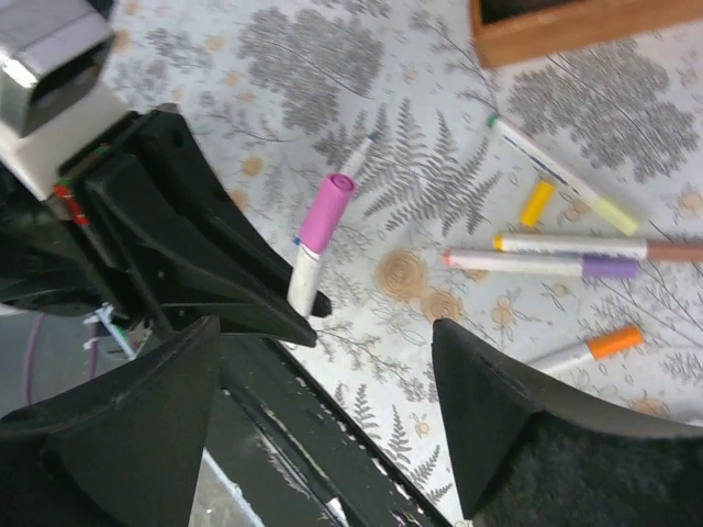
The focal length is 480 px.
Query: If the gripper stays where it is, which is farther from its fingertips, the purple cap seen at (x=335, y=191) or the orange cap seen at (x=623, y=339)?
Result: The orange cap.
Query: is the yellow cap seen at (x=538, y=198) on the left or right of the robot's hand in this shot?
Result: Right.
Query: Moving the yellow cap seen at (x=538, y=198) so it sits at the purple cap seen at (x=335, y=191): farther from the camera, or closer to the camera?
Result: Closer.
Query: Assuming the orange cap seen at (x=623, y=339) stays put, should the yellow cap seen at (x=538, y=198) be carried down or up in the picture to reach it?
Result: Down.
